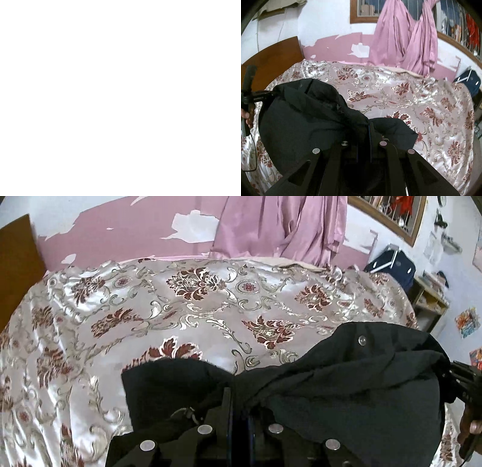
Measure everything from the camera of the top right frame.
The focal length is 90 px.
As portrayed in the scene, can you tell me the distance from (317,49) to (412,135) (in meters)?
1.368

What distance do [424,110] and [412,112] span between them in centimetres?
18.5

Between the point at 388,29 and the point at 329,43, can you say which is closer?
the point at 388,29

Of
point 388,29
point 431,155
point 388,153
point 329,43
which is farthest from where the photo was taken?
point 329,43

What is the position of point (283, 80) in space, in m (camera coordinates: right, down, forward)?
(-0.892, -0.243, 0.752)

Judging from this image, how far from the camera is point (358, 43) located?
84.6 cm

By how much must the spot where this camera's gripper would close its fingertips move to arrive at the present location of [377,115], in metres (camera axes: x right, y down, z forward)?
(0.060, 0.017, 0.225)

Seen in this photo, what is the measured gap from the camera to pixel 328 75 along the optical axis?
0.696 meters

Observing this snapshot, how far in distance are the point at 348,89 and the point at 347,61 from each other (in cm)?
62.9

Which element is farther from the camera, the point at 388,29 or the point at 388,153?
the point at 388,29

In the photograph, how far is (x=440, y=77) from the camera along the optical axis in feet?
2.301

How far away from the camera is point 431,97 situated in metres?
0.534

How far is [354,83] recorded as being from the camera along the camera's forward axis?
25.06 inches

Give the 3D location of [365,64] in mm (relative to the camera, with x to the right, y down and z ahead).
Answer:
(36, -410, 972)

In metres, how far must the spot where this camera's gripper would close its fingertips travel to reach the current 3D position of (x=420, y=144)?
0.267

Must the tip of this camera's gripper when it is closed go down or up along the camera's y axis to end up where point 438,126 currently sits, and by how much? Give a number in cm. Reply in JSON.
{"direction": "down", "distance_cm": 10.1}

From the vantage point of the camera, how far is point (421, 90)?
22.94 inches

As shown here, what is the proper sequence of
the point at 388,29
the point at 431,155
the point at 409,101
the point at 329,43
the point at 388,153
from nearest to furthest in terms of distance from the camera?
the point at 388,153 → the point at 431,155 → the point at 409,101 → the point at 388,29 → the point at 329,43

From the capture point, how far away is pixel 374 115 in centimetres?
35.6

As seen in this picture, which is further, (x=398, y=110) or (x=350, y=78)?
(x=350, y=78)

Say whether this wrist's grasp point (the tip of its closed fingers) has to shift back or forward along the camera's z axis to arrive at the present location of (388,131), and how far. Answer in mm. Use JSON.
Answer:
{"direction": "forward", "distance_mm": 93}

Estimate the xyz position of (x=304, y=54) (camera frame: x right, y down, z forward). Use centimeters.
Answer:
(-91.6, -75.0, 113.9)

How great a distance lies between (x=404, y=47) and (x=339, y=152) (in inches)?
34.89

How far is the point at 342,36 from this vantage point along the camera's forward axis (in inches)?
32.72

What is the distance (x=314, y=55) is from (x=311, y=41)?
0.241 m

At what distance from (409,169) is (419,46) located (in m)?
0.897

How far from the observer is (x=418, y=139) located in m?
0.265
